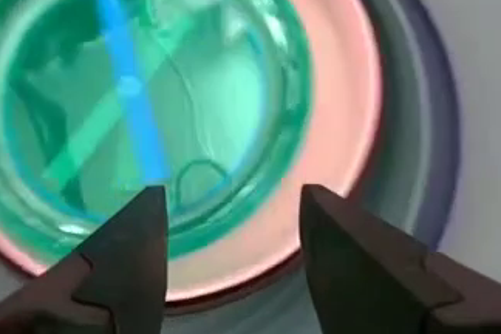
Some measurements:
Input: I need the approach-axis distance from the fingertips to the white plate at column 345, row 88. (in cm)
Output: 10 centimeters
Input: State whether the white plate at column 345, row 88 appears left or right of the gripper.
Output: Right
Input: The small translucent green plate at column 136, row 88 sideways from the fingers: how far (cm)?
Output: Left by 3 centimeters
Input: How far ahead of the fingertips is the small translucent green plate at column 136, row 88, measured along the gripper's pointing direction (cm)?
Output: 12 centimeters
